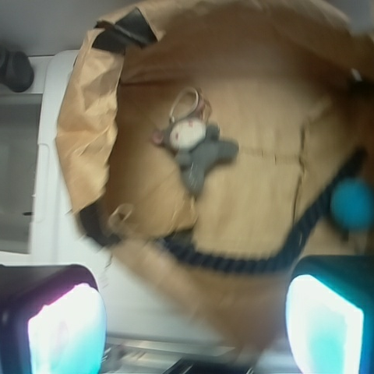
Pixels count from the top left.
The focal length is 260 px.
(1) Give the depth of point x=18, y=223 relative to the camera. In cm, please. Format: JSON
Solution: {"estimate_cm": 33.3}
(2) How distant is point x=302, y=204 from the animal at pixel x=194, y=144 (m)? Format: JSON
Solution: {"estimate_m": 0.122}
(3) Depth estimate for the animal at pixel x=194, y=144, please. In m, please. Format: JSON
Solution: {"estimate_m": 0.213}
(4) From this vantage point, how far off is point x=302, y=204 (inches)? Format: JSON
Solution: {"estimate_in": 9.7}
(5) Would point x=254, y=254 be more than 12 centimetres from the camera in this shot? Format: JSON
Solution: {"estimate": true}
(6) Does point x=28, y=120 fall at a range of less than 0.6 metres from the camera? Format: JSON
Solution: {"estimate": true}
